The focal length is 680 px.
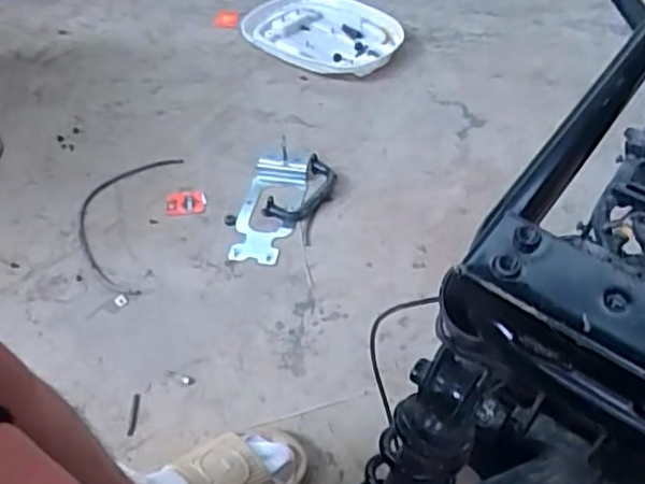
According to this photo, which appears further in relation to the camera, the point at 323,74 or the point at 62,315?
the point at 323,74

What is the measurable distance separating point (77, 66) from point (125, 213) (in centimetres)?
44.7

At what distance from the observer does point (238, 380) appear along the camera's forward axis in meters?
0.951

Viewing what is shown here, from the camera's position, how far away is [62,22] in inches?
61.79

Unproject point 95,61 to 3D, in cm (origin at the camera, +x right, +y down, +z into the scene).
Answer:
(-48.5, -38.4, 146.0)

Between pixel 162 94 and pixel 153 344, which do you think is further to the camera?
pixel 162 94

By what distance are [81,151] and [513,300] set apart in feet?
3.948

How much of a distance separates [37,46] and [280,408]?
106.3 cm

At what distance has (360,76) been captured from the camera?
4.684 feet

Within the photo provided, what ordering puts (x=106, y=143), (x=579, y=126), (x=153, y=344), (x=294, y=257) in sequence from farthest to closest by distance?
(x=106, y=143), (x=294, y=257), (x=153, y=344), (x=579, y=126)

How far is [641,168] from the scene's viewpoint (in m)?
0.771

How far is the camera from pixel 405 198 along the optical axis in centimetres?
122.5

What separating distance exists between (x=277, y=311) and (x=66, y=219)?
0.420 m

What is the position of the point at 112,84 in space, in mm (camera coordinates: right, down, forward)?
(-433, -325, 1409)

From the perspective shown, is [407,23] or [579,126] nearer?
[579,126]

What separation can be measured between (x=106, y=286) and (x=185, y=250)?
5.41 inches

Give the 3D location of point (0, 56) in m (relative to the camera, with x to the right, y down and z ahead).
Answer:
(-0.711, -0.409, 1.509)

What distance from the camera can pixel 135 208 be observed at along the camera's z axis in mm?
1191

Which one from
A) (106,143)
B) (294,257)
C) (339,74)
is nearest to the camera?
(294,257)

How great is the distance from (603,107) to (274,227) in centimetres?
86.7

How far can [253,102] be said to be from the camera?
138.5cm

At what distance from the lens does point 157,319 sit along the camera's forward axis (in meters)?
1.038

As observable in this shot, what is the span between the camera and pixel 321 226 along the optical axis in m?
1.153
